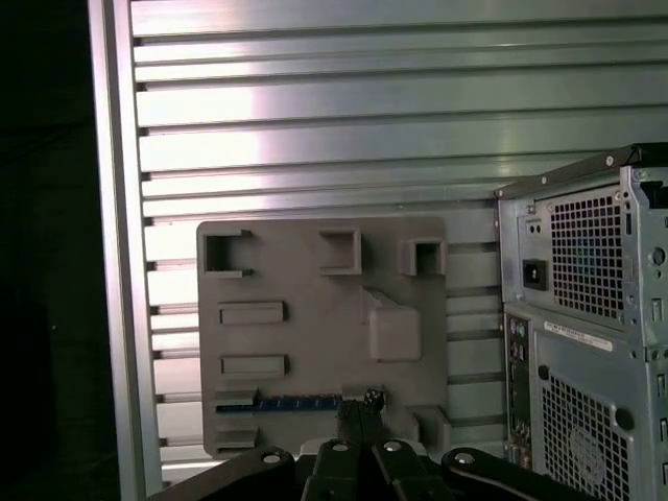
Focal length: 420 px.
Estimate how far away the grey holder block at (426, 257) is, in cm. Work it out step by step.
Physical span ≈ 3.9 cm
Edge pixels: (399, 257), (445, 257)
Span in pixels = 445 - 399 = 46 px
Depth = focal length * physical span / span in pixels = 420 * 3.9 / 46 = 35.6 cm
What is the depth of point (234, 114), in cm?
36.5
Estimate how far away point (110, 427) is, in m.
1.16
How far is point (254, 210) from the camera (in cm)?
36.8
